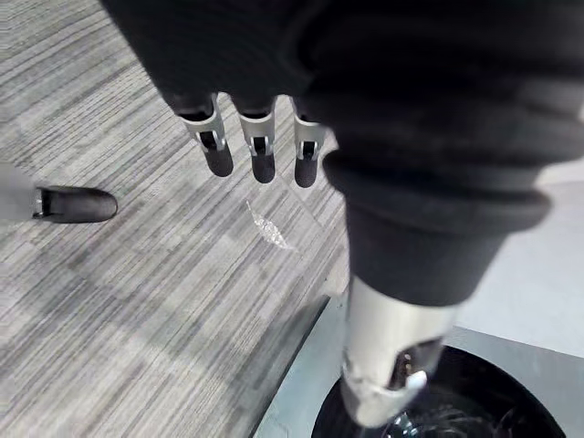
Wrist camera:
### How far back from the lens is pixel x=135, y=203 in inches? Just the number.
22.2

### For the log: distance between pixel x=321, y=342 and pixel x=270, y=119 in inches? Just the number.
29.6

### What depth would a depth sensor at the camera report for pixel x=241, y=166 in inches? Just the number.
27.9

### distance from camera to pixel x=442, y=318 in inches? Just the number.
2.6

### Find which of pixel x=321, y=342 and pixel x=363, y=319 lies farther from the camera.
pixel x=321, y=342

### Please compute the straight-line distance between pixel x=442, y=318 and pixel x=313, y=73. Use inches. Just the number.
2.4

### Does the gap between the lens and pixel x=313, y=73 exceed 4 inches? True or false?
False

